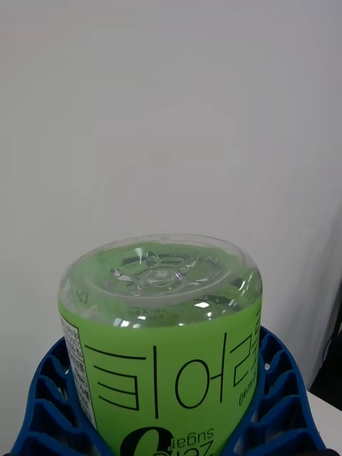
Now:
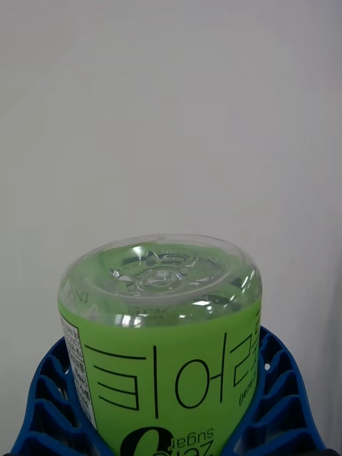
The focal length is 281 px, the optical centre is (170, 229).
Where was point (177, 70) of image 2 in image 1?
[228, 95]
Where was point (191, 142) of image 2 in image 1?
[232, 150]
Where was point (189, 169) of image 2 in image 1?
[229, 170]
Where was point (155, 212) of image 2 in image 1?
[203, 205]
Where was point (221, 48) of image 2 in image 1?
[264, 67]
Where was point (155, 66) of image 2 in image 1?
[213, 96]
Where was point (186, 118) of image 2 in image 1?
[231, 132]
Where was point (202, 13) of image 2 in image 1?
[253, 41]
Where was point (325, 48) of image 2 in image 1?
out of view
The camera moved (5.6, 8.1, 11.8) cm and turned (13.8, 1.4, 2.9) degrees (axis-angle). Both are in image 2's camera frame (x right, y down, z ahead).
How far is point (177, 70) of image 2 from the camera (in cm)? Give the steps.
Same point in image 1: (228, 95)
Lens distortion: small
Corrected for the turn = (228, 95) rotated by (-13.8, -1.4, -2.9) degrees = (212, 169)
Disparity in y = 169 - 70 = 99 px
Pixels from centre = 169 - 229 = -60 px
Depth = (focal length * move down - pixels from centre * move ahead) / disparity = (281 * 8.1 - (-60) * 11.8) / 99 = (2276.1 - (-708)) / 99 = 2984.1 / 99 = 30.1 cm
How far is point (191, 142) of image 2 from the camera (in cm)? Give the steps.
Same point in image 1: (232, 150)
Lens distortion: small
Corrected for the turn = (232, 150) rotated by (-13.8, -1.4, -2.9) degrees = (220, 217)
Disparity in y = 217 - 142 = 75 px
Pixels from centre = 217 - 229 = -12 px
Depth = (focal length * move down - pixels from centre * move ahead) / disparity = (281 * 8.1 - (-12) * 11.8) / 75 = (2276.1 - (-141.6)) / 75 = 2417.7 / 75 = 32.2 cm
